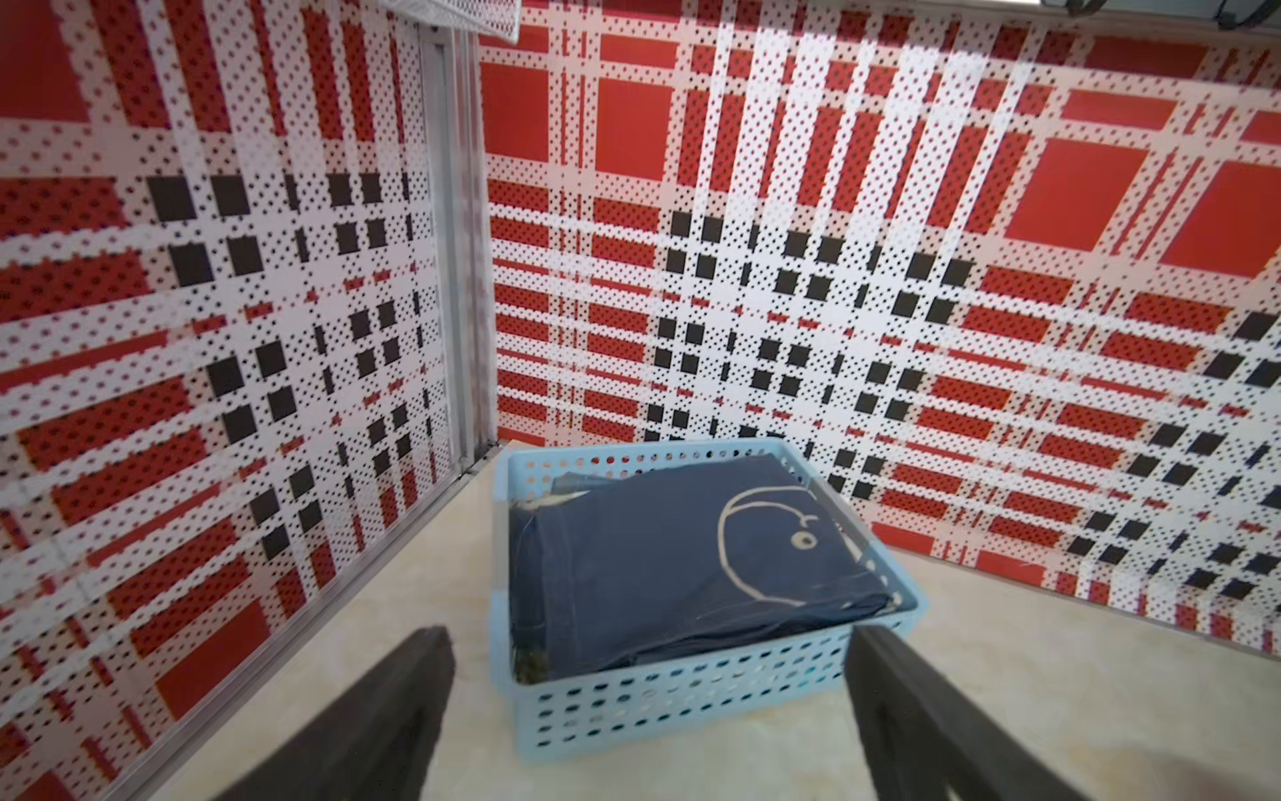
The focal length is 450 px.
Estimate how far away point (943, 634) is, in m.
0.391
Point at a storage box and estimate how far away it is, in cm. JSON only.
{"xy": [584, 713], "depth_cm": 25.3}
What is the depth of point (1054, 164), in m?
0.342
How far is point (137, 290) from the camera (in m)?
0.236
